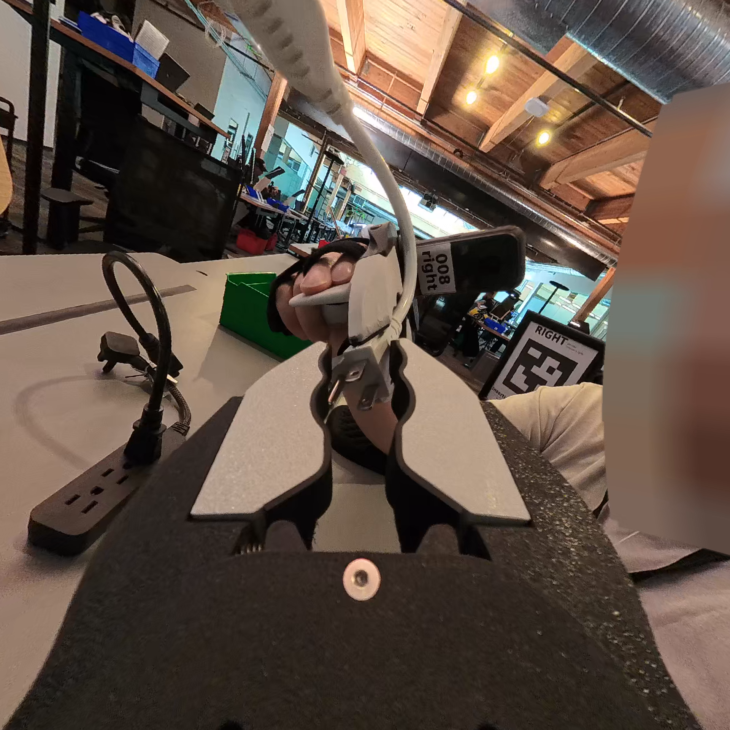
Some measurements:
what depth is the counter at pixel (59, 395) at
31.0 centimetres
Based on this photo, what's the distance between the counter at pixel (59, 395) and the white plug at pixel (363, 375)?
35.8 centimetres
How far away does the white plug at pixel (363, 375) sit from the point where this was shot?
13.2 centimetres
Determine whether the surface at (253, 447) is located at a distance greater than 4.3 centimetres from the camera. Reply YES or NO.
YES
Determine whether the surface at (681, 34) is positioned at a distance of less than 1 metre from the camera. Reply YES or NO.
NO
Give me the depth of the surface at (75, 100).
185.7 centimetres
